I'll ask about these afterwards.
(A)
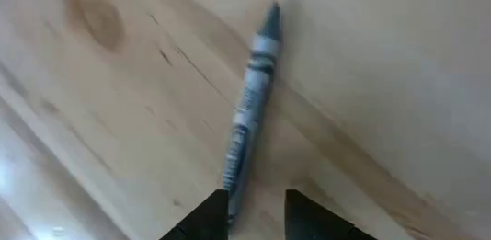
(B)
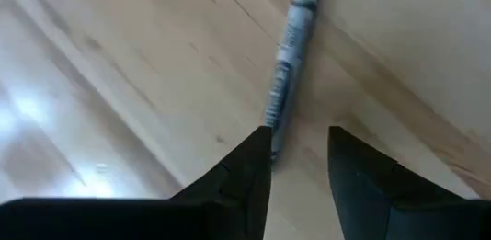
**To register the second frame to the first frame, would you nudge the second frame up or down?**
Down.

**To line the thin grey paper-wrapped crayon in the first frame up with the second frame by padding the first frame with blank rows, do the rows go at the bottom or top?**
Bottom.

